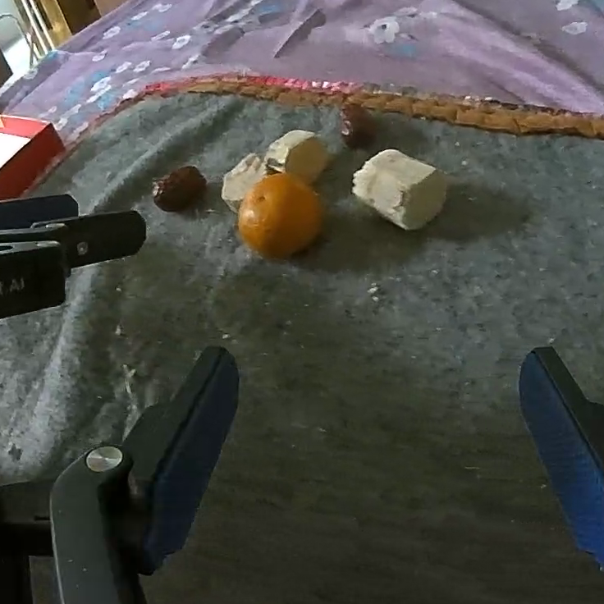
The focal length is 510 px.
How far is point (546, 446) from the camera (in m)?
0.089
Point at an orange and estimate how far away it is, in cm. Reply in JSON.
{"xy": [282, 208], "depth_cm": 19.1}
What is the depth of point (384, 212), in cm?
19.7
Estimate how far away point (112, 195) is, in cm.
25.5
